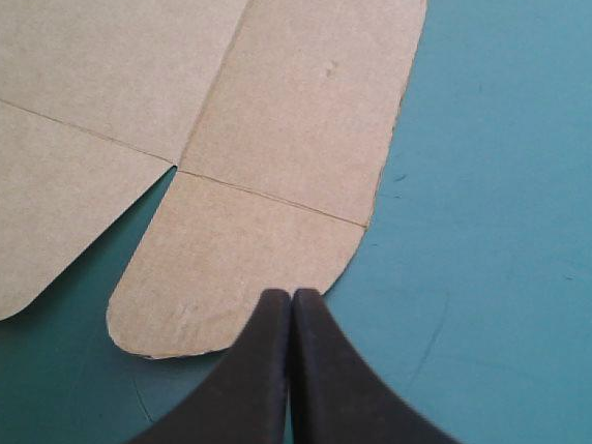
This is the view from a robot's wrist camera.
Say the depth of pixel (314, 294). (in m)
That's 0.116m.

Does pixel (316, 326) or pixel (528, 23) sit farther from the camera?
I think pixel (528, 23).

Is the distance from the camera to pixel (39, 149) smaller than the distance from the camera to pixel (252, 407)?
no

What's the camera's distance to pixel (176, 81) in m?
It's roughly 0.248m from the lens.

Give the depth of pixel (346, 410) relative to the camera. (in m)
Its depth is about 0.074m.

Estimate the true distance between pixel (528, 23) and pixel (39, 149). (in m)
Estimated: 0.244m.

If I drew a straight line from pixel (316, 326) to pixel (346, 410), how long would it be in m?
Somewhere around 0.026m.

